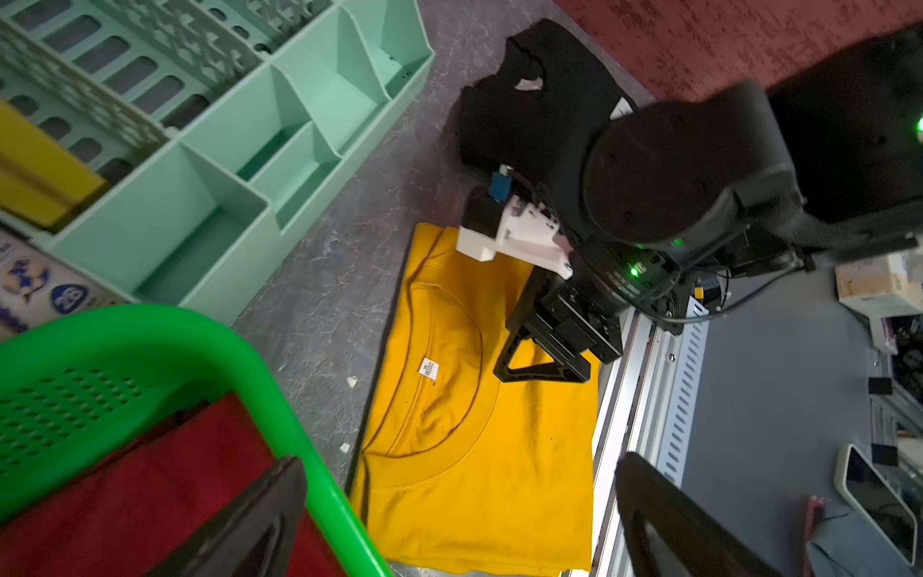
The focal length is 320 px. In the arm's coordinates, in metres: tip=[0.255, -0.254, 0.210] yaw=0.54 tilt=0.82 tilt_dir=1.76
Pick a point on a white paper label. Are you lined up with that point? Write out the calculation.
White paper label: pixel (428, 367)
Going straight down, the gripper lands at: (379, 417)
Offset right in the picture ≈ 0.041 m
Offset up in the picture ≈ 0.039 m
Picture right, in the arm's axes = (cos(yaw), sin(yaw)) = (cos(0.54), sin(0.54)) = (0.858, 0.514)
Picture up, in the arm's axes = (-sin(yaw), cos(yaw)) = (-0.514, 0.858)
Move = offset right · picture right + offset up · picture up = 0.041 · (0.858, 0.514) + 0.039 · (-0.514, 0.858) = (0.015, 0.055) m
Target = tip + move = (0.255, -0.254) + (0.015, 0.055) = (0.270, -0.199) m
Distance to move = √(0.015² + 0.055²) = 0.057 m
Lined up (within 0.02 m)? 0.057 ≥ 0.02, so no
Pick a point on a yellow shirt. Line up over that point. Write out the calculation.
Yellow shirt: pixel (472, 487)
Going straight down, the gripper lands at: (379, 417)
Offset right in the picture ≈ 0.083 m
Offset up in the picture ≈ -0.056 m
Picture right, in the arm's axes = (cos(yaw), sin(yaw)) = (cos(0.54), sin(0.54)) = (0.858, 0.514)
Picture up, in the arm's axes = (-sin(yaw), cos(yaw)) = (-0.514, 0.858)
Move = offset right · picture right + offset up · picture up = 0.083 · (0.858, 0.514) + (-0.056) · (-0.514, 0.858) = (0.100, -0.005) m
Target = tip + move = (0.255, -0.254) + (0.100, -0.005) = (0.355, -0.259) m
Distance to move = √(0.100² + (-0.005)²) = 0.100 m
Lined up before moving (within 0.02 m)? 0.100 ≥ 0.02, so no
